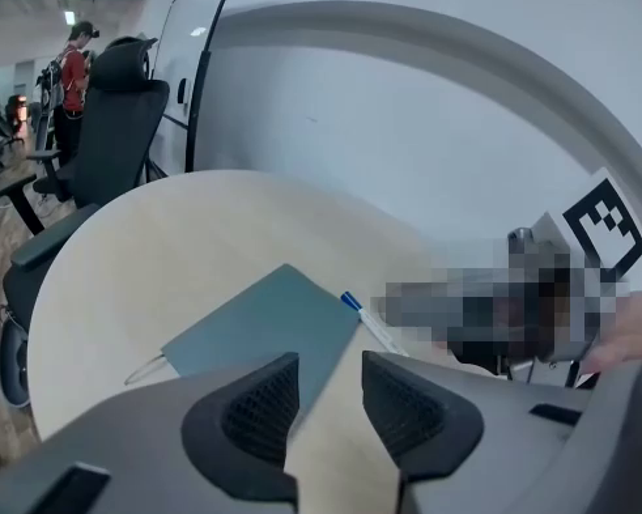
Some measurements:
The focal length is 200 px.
Comparing how far the spot at pixel (365, 343) and the spot at pixel (236, 233) are from the camera, the nearer is the spot at pixel (365, 343).
From the lens, the spot at pixel (300, 132) is about 101.9cm away.
The spot at pixel (352, 300) lies at a distance from the spot at pixel (258, 145) of about 131.9cm.
The camera depth at the spot at pixel (187, 283) is 27.4cm.
Seen from the camera, the spot at pixel (352, 300) lies at a depth of 32.5cm.
Looking at the spot at pixel (390, 106) and the spot at pixel (258, 145), what sits nearer the lens is the spot at pixel (390, 106).
Straight-line distance, the spot at pixel (236, 233) to the spot at pixel (390, 106): 84.8cm.
